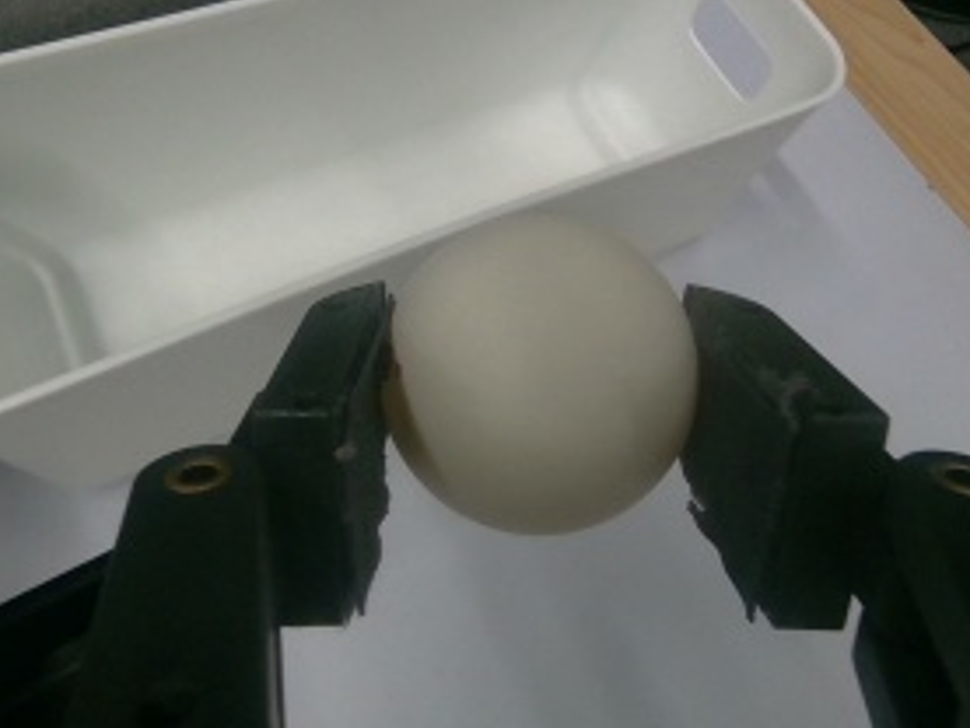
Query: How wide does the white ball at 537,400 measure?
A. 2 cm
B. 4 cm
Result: B.
